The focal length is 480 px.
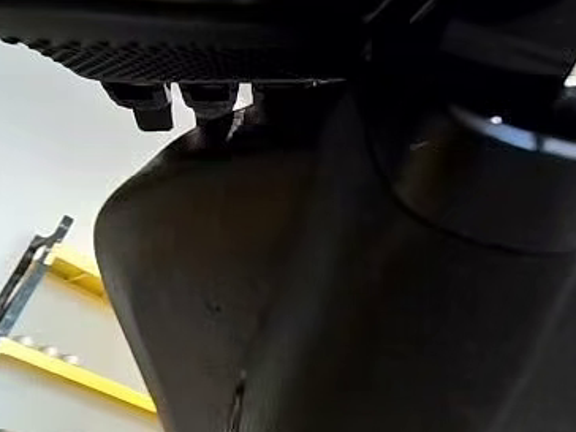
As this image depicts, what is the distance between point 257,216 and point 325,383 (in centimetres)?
3.0

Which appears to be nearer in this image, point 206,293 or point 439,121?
point 439,121

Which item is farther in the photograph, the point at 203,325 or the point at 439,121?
the point at 203,325

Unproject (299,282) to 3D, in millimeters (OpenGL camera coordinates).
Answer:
(2, -10, -78)

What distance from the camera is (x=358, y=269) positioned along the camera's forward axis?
7.0cm

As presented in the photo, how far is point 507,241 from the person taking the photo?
6.5 cm

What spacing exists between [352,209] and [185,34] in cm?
3.5

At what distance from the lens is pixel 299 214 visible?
3.14 inches

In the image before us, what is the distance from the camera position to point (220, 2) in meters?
0.061

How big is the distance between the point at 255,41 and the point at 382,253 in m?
0.035

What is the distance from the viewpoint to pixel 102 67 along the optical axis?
8.1 centimetres

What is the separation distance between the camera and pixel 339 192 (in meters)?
0.070

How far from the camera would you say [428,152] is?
0.062 meters

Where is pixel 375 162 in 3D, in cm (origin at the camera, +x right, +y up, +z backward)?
(1.2, 0.7, -6.6)

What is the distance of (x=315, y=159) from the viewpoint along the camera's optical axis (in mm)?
79

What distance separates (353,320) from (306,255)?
0.012 m

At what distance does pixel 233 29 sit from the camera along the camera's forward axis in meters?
0.064

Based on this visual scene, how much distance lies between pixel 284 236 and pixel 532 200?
0.127ft

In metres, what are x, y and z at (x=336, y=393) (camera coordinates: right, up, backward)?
(0.007, -0.027, -0.077)
